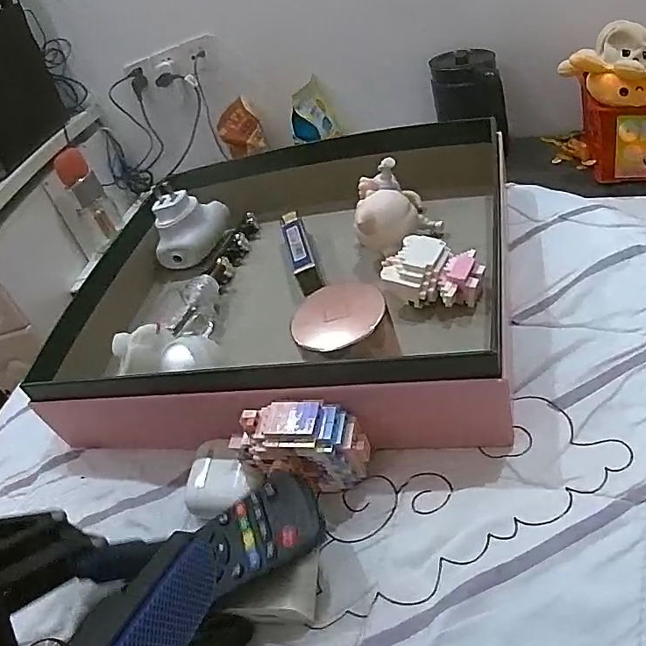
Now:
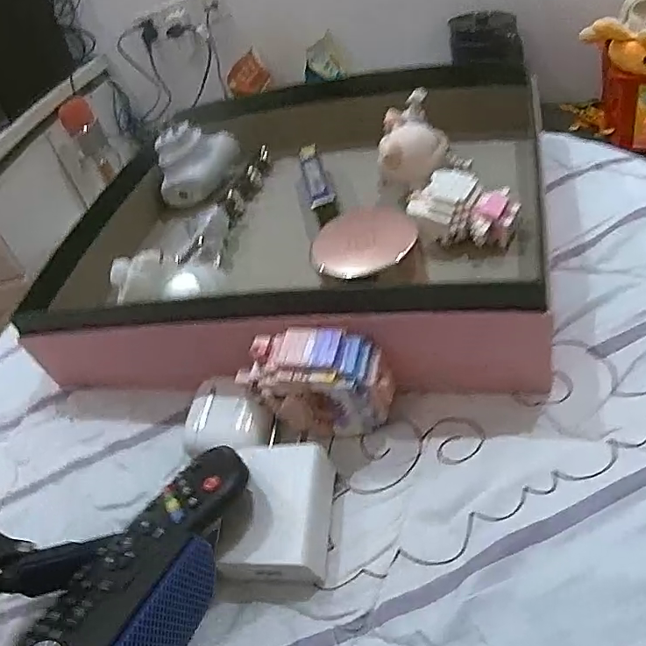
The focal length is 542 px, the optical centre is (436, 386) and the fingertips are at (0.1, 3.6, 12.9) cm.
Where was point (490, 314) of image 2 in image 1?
[451, 381]
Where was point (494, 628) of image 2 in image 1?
out of view
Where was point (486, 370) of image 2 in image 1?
[453, 429]
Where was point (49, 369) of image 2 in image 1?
[59, 431]
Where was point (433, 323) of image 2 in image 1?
[402, 391]
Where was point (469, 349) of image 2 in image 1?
[435, 412]
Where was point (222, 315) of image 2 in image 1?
[214, 386]
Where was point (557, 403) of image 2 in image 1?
[518, 455]
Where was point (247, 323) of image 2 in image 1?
[237, 393]
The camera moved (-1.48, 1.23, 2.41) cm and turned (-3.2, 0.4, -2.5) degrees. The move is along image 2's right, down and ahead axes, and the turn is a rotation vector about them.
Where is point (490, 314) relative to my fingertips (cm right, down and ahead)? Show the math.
Match in image 1: (451, 381)
Lens distortion: small
Without the rotation = (451, 381) rotated by (3.2, -0.4, 2.5) degrees = (448, 351)
Parallax in x = 448 - 490 = -42 px
Pixels from centre = 448 - 436 = 12 px
Depth = (focal length * move right - pixels from centre * move ahead) / parallax = (542 * (-1.48) - 12 * 2.41) / (-42) = (-802.16 - 28.92) / (-42) = -831.08 / (-42) = 19.8 cm
Right of the camera = (x - centre x) * depth / focal length = (490 - 436) * 19.8 / 542 = 2.0 cm
Down from the camera = (y - centre y) * depth / focal length = (314 - 386) * 19.8 / 542 = -2.6 cm
Offset = (right, down, depth) - fingertips = (2.0, -2.6, 19.8) - (0.1, 3.6, 12.9) = (1.9, -6.2, 6.9) cm
Is that point where the fingertips would close? no
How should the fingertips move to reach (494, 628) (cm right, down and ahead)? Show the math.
Match in image 1: out of view, so can't triangulate
Depth by eye: about 16.8 cm
Right of the camera: about 1.9 cm
Down from the camera: about 8.1 cm
Offset = (right, down, depth) - fingertips = (1.9, 8.1, 16.8) - (0.1, 3.6, 12.9) = (1.8, 4.5, 3.9) cm
Is that point where the fingertips would close? no
